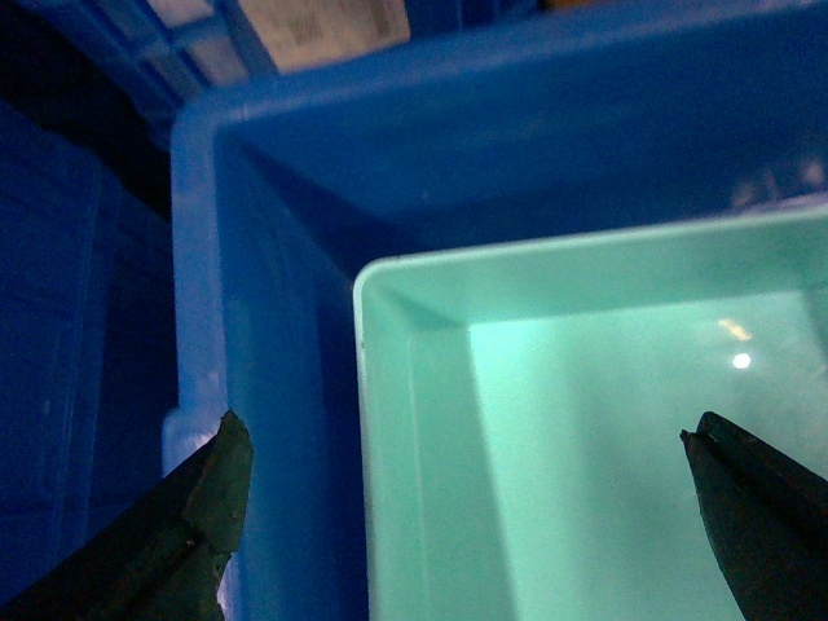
1. Calculate the end-effector-frame translation, excluding approach, that aligns the gripper with the blue box at [334, 154]. (in inches) Use signs: + is right and down.
[-1.7, -0.9]
2. Please estimate how far the blue box at [334, 154] lies ahead of the gripper tips along its pointing axis. (in inches)
5.3
